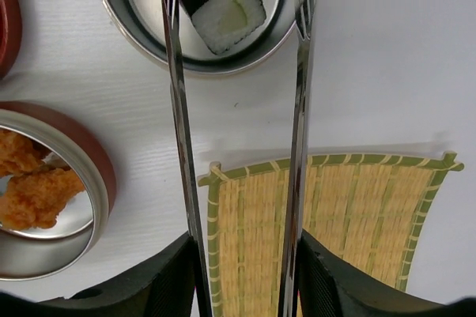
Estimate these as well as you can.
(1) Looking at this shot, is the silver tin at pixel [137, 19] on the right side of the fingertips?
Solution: no
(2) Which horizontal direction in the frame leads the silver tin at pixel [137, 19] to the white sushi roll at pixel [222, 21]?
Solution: right
